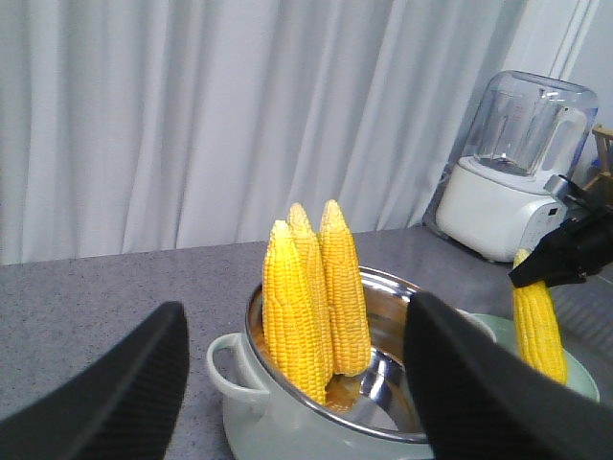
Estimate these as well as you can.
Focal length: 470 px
[request] How much distance separates the camera from the white blender seen at [512, 183]? I need it in cm. Answer in a sentence.
[reply] Seen from the camera, the white blender seen at [512, 183] lies at a depth of 90.1 cm.
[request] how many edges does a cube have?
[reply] twelve
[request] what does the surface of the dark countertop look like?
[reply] finely speckled
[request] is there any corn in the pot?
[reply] yes, there is
[request] Taking the spot at [582, 417] as the closer one, how much farther is the spot at [302, 203]? I need it in cm. Answer in a sentence.
[reply] Subtracting the depth of the spot at [582, 417] from that of the spot at [302, 203] gives 81.8 cm.
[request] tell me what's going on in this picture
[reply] a dark gripper holds a yellow ear of corn over a pale green plate, next to a pot with more corn in it and a white appliance with a clear container behind.
